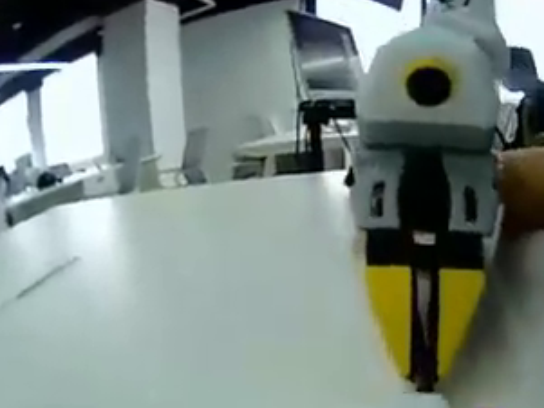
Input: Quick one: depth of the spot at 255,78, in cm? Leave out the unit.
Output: 498.7
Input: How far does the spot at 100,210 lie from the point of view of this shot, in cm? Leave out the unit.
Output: 82.8
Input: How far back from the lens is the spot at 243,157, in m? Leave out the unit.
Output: 2.748
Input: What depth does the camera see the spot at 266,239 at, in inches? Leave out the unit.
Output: 15.7
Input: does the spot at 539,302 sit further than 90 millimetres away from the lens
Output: Yep.
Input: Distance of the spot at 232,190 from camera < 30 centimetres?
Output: Nope.
